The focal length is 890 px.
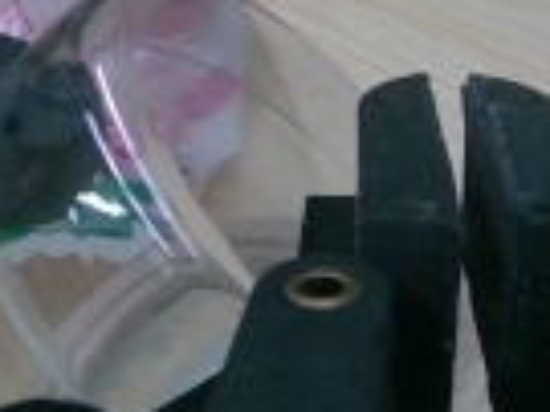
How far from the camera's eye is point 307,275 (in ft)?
0.238

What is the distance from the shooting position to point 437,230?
0.246 ft

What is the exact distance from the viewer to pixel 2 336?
305 millimetres

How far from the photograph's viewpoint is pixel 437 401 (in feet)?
0.259

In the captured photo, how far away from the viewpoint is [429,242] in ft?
0.247

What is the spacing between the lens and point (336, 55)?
13.56 inches

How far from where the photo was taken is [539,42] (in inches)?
12.62
